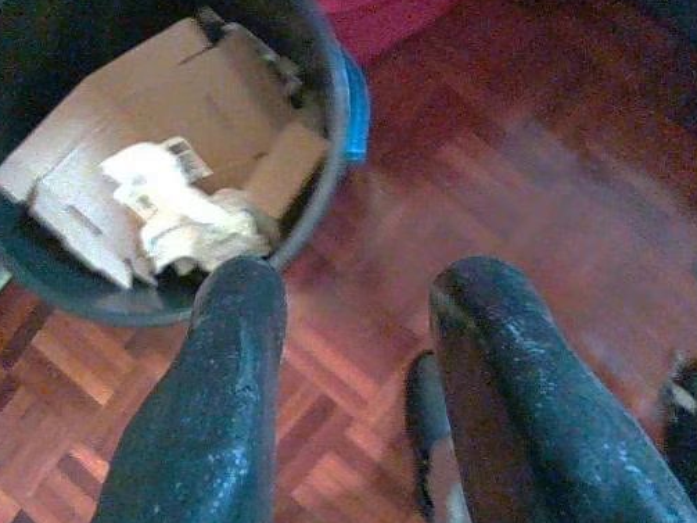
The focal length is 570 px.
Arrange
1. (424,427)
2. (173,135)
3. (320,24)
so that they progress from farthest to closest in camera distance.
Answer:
(424,427) > (173,135) > (320,24)

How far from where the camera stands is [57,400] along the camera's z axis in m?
0.639

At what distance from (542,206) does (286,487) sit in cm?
43.1

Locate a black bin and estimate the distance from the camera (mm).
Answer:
(336, 82), 371 mm

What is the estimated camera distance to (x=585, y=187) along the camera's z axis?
63.1 centimetres

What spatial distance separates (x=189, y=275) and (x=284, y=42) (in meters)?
0.201

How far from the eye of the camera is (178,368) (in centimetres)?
6.7

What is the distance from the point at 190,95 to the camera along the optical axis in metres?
0.425

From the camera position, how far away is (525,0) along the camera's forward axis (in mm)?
636

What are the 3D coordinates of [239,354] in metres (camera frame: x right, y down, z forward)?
(-0.014, 0.012, 0.068)

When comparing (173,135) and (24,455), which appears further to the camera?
(24,455)

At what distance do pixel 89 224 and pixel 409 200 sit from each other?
1.141ft

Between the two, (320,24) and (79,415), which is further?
(79,415)

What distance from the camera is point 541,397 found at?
0.064 metres

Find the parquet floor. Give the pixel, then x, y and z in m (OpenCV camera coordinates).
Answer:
(534,164), at (0.208, -0.109, 0.633)

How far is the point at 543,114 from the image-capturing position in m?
0.635

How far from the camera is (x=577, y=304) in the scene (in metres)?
0.629

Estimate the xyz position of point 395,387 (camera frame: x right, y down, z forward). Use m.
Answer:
(0.052, 0.142, 0.628)

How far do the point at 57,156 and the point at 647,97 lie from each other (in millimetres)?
608
